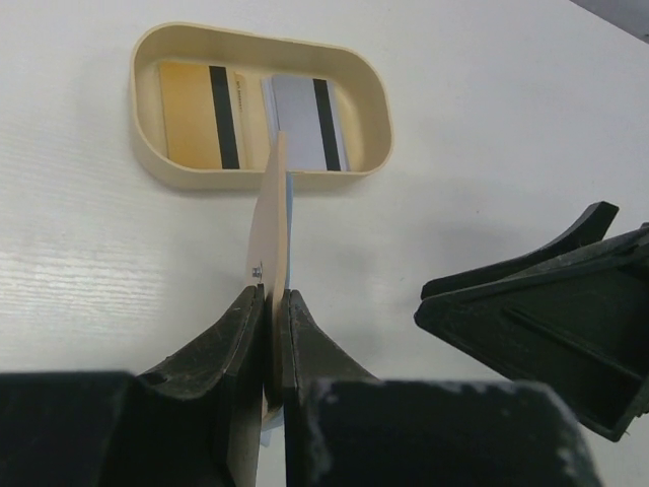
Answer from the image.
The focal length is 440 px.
What's the distance from my viewpoint to the oval tray at <210, 179>, in inches? Digits only.
10.9
Kindly provide the distance between pixel <492, 211> and the oval tray at <210, 179>. Report lengths in inches. Digits only.
11.3
So is pixel <193, 140> further from the camera than 5 inches, would you say? (Y/N)
Y.
Which sits further from the lens, pixel <231, 196> or pixel <258, 265>?
pixel <231, 196>
How far away does pixel <40, 331> sit from the point where this was shot, in inches? Digits only.
9.4
please estimate depth for pixel <499, 84>
Report lengths in inches. Digits only.
19.1
Pixel <492, 211>: more than 10 inches from the lens or not? (Y/N)
Y.
